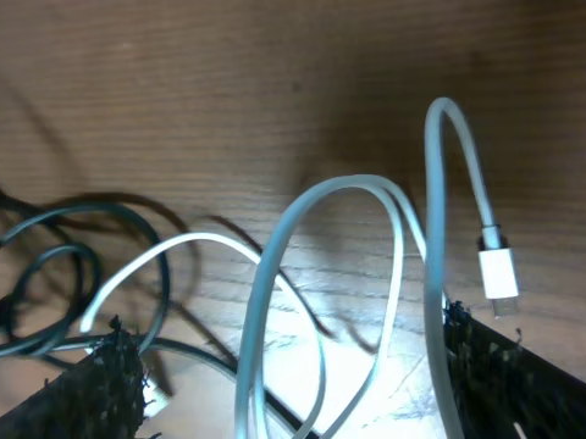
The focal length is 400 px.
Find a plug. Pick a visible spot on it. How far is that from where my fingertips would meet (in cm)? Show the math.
Where the fingertips would meet: at (275, 363), depth: about 9.5 cm
Plug: at (497, 270), depth: about 14.2 cm
Ahead = object depth - fingertip depth = 14.2 - 9.5 = 4.7 cm
Right of the fingertips: about 8.0 cm
Down from the fingertips: about -1.6 cm
Total distance = sqrt(ahead^2 + right^2 + down^2) = sqrt(4.7^2 + 8.0^2 + (-1.6)^2) = 9.4 cm
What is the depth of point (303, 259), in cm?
16.1
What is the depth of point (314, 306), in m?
0.162
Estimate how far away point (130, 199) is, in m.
0.179
